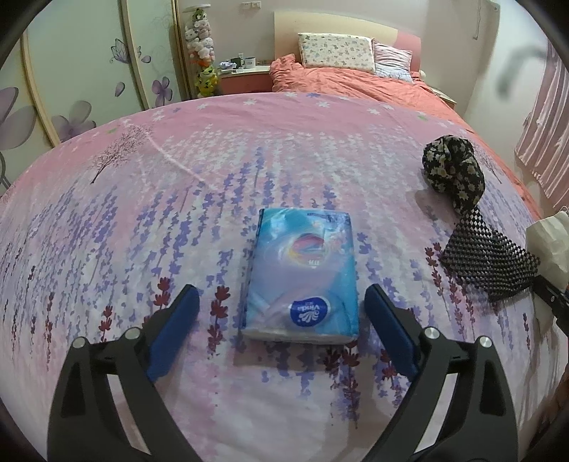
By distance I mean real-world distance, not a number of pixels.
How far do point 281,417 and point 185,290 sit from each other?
0.262 feet

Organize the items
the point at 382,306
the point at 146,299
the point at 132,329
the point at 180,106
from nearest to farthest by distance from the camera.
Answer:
the point at 132,329 → the point at 382,306 → the point at 146,299 → the point at 180,106

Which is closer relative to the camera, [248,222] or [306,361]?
[306,361]

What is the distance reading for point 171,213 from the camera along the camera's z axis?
154 millimetres

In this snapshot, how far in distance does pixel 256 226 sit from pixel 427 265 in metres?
0.123

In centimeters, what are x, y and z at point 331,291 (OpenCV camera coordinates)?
(2.3, 2.8, 9.7)

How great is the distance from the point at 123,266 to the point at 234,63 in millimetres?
2003

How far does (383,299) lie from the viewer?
9.1 centimetres

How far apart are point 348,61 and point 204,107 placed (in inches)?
71.96

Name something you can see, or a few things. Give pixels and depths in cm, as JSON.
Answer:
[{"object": "blue tissue pack", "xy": [302, 267], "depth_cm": 10.5}]

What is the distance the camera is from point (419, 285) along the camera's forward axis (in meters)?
0.119

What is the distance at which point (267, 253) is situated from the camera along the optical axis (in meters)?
0.109

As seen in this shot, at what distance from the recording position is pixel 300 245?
0.112 m

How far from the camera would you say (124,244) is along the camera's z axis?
136 millimetres

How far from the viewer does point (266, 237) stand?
0.115 m

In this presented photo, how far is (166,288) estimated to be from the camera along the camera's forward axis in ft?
0.387

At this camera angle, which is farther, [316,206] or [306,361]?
[316,206]

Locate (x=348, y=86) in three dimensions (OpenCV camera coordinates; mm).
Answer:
(433, -967, 1175)
